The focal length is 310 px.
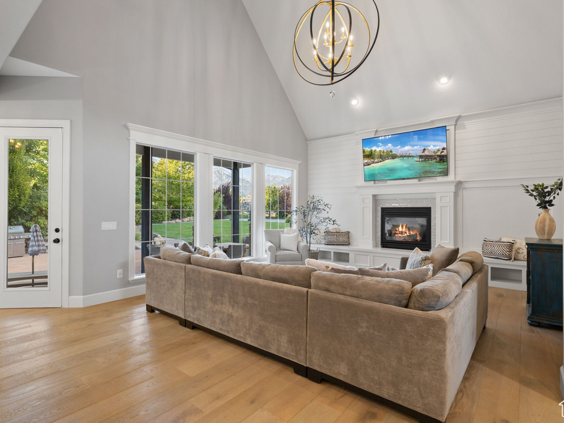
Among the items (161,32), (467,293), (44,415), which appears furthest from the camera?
(161,32)

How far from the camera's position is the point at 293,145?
760 centimetres

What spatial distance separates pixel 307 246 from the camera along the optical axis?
614 centimetres

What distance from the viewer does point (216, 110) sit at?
5.62 meters

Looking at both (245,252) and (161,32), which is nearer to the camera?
(161,32)

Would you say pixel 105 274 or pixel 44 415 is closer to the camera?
pixel 44 415

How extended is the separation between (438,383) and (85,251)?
402cm

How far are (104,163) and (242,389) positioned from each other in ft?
11.3

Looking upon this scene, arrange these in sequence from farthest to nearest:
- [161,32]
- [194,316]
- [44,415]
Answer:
[161,32] → [194,316] → [44,415]

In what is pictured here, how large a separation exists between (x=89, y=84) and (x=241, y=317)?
355cm

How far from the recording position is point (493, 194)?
222 inches

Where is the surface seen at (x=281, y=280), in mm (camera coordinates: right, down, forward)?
(-8, 559, 2502)

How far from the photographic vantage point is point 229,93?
19.3ft

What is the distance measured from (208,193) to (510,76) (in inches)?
211

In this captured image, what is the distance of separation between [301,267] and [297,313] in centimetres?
35

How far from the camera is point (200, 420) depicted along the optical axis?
5.86ft

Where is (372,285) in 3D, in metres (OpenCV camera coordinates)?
(0.58, 0.48, 2.04)

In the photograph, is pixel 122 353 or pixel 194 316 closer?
pixel 122 353

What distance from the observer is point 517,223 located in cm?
542

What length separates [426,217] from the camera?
6.31 metres

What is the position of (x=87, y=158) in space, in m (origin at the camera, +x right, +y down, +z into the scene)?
(-2.50, -0.68, 3.90)

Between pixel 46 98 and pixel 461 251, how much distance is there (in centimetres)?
697

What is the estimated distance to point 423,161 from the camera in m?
6.21
